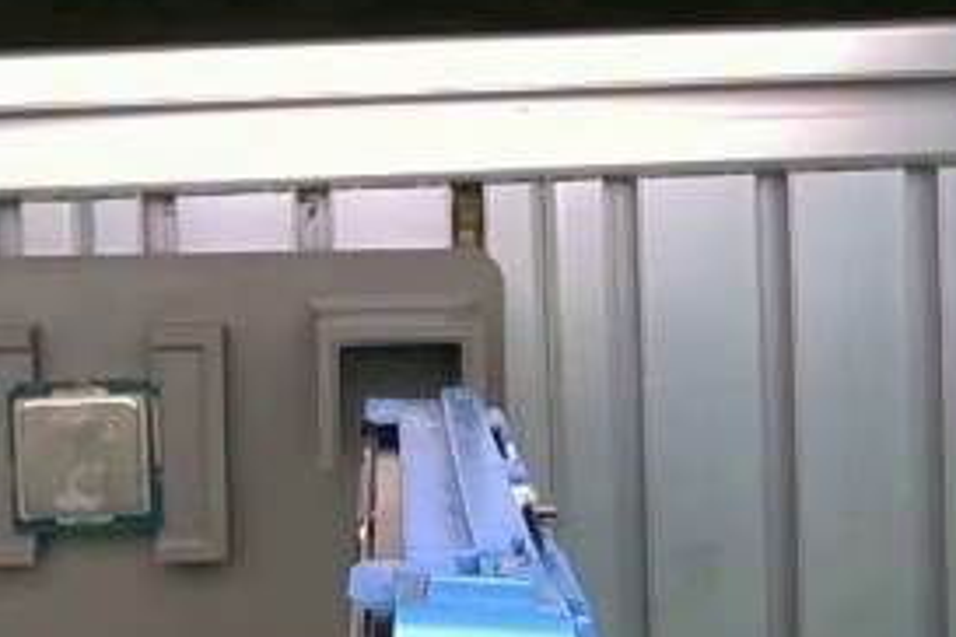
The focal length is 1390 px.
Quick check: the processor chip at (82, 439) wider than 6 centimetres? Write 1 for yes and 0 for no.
0

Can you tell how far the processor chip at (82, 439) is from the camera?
I'd say 34.0 centimetres.

